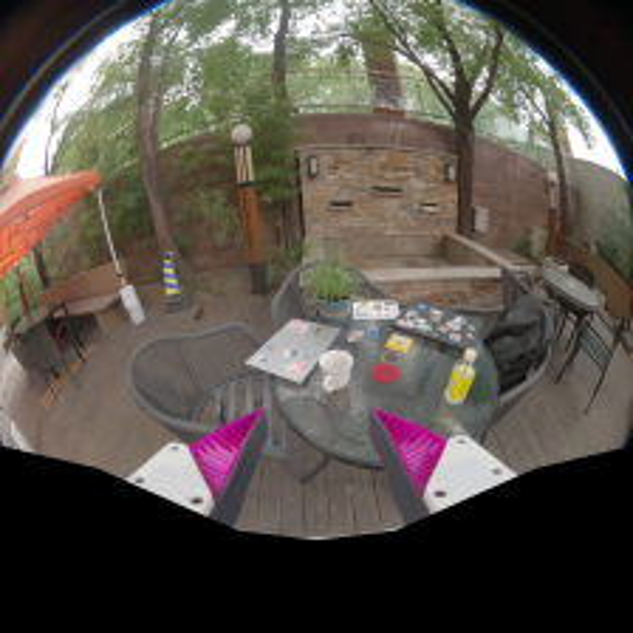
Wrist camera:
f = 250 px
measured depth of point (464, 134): 8.3 feet
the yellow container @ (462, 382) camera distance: 1.8 feet
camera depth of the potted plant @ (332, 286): 3.1 feet
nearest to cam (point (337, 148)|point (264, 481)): Point (264, 481)
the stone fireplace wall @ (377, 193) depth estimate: 10.7 feet
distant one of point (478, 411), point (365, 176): Point (365, 176)
